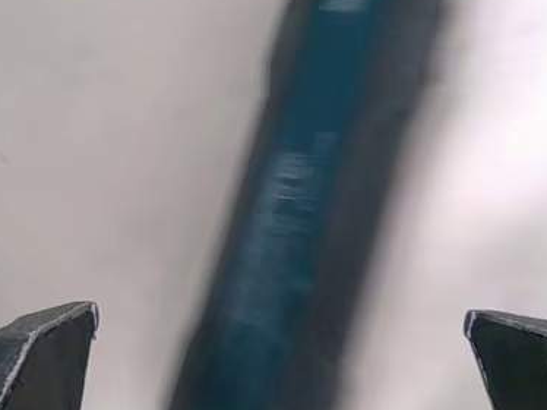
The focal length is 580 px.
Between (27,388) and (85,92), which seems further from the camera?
(85,92)

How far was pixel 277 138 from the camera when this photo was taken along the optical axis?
120 millimetres

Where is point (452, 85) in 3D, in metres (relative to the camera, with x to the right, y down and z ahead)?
(0.047, -0.031, 0.156)

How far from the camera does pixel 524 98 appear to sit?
15.5 cm

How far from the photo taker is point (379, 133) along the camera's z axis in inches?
5.25

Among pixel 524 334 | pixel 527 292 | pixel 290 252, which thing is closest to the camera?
pixel 524 334

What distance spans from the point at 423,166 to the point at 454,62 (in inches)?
1.15

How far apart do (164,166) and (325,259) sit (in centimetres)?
6.4

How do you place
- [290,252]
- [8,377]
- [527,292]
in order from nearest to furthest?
[8,377] < [290,252] < [527,292]

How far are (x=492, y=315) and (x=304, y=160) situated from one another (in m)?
0.046

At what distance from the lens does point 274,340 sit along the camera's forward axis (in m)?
0.107

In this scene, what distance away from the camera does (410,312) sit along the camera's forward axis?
0.146 meters

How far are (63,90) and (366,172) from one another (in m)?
0.092

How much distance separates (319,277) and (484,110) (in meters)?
0.073

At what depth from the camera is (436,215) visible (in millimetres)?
150

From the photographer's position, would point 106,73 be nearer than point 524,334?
No

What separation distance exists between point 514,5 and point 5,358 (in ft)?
0.494

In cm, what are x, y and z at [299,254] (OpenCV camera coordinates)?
(0.5, 1.0, 11.1)

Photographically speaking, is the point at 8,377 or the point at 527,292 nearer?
the point at 8,377

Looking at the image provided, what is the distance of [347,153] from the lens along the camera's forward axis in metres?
0.119

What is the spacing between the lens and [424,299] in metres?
0.147

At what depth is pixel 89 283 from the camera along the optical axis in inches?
6.06

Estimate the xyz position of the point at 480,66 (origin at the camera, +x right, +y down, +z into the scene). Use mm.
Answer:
(54, -36, 157)
